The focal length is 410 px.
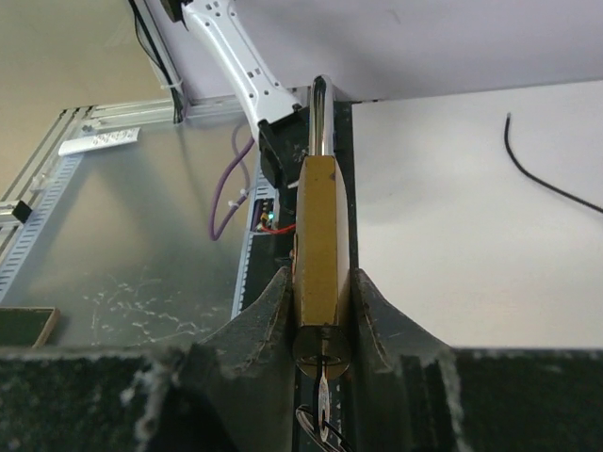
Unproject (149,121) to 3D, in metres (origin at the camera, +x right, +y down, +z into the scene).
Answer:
(-0.295, -0.203, 0.806)

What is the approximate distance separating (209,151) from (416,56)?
411 mm

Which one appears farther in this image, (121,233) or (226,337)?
(121,233)

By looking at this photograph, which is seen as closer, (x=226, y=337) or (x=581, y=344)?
(x=226, y=337)

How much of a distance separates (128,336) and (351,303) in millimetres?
459

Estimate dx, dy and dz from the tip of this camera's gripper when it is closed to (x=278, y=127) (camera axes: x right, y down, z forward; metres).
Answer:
(-0.034, -0.132, 0.325)

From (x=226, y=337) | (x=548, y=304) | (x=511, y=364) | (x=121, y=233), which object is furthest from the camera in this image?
(x=121, y=233)

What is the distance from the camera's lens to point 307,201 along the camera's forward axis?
112 mm

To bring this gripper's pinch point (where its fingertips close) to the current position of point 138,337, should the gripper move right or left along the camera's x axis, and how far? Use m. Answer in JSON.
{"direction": "left", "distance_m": 0.204}

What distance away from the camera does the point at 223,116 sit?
0.775 meters

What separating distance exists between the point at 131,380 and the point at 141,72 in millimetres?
1076

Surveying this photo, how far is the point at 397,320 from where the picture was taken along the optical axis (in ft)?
0.303

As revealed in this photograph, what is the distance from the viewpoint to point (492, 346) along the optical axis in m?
0.422

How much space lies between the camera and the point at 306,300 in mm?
97

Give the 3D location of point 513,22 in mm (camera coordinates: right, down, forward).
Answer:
(363, -349, 668)

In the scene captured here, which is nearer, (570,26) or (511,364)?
(511,364)

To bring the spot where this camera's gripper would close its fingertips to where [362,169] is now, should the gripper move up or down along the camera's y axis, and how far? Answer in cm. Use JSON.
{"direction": "up", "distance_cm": 10.6}

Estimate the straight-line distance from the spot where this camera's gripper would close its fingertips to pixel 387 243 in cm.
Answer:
39.0

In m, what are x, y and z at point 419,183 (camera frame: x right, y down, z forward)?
(0.172, -0.062, 0.581)

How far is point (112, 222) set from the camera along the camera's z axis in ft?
2.096

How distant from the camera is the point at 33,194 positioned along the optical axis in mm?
721

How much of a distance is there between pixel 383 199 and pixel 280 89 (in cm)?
20.8

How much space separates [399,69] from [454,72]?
0.106m

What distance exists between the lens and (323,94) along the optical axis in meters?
0.153

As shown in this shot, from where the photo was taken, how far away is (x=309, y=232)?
0.107m

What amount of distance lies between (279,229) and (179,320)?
17.2cm

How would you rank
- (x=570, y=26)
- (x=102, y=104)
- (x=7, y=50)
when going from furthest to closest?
1. (x=7, y=50)
2. (x=102, y=104)
3. (x=570, y=26)
